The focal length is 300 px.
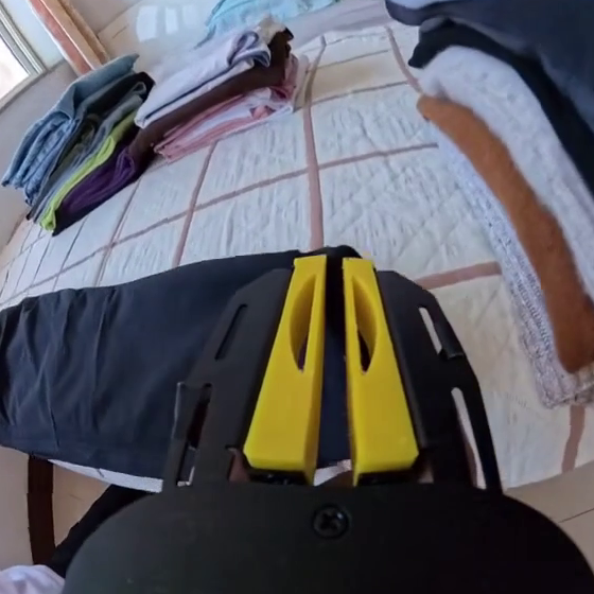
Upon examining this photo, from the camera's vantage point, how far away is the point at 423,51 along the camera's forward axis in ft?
0.760

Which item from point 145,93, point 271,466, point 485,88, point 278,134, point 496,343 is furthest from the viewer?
point 145,93

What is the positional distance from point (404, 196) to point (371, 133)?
14.6 cm

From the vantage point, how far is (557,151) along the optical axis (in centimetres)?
9.9

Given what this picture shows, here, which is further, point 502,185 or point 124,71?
point 124,71

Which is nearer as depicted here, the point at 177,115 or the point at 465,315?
the point at 465,315

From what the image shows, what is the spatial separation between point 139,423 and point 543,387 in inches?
14.72

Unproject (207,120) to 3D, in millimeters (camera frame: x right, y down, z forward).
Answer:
(-179, -334, 503)

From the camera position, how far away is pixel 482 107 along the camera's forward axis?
0.160 meters

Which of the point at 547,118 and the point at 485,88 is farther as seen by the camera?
the point at 485,88

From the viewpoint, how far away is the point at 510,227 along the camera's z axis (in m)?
0.185

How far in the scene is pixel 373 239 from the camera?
0.920ft

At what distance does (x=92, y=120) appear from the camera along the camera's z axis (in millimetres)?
470

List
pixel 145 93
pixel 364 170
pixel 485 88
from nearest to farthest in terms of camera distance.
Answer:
pixel 485 88
pixel 364 170
pixel 145 93

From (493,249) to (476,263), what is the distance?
0.065 feet

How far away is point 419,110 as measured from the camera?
1.073ft

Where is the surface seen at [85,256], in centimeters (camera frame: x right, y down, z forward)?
(-43.3, -8.2, 52.4)

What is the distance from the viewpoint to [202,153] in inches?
20.96

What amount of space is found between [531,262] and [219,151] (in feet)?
1.720

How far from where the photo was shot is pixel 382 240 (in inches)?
10.86

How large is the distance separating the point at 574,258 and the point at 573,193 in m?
0.034

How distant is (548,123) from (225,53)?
1.660 feet

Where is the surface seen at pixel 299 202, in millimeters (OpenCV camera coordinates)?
(2, -114, 350)
